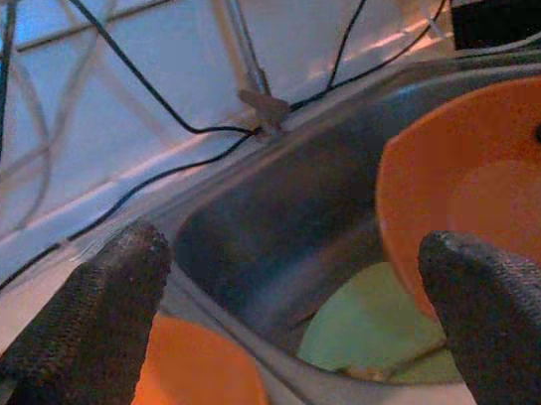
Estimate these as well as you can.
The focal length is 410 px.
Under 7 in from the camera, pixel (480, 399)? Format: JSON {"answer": true}
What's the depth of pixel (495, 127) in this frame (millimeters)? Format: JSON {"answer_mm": 338}
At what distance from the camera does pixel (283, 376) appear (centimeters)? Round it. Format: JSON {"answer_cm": 20}
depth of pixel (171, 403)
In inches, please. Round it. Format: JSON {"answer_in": 8}
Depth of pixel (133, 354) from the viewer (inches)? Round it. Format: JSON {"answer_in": 3}
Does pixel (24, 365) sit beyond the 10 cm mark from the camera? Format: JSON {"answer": false}
